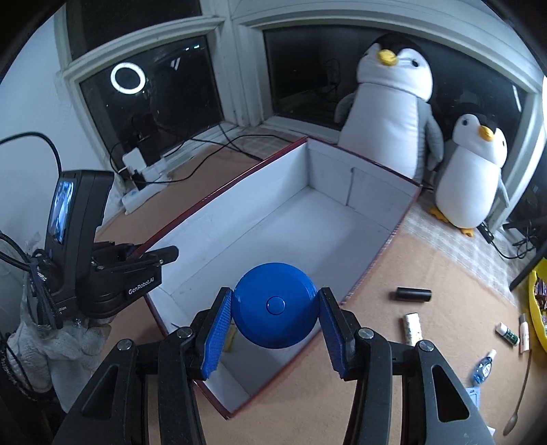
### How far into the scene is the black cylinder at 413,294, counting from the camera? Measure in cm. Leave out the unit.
22.3

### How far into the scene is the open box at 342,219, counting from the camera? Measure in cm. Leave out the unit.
32.7

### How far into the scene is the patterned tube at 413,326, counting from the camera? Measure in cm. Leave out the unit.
19.9

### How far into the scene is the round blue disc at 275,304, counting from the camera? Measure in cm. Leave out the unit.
10.9

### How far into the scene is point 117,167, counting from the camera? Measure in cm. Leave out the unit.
36.9

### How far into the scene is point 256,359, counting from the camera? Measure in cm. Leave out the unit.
21.2

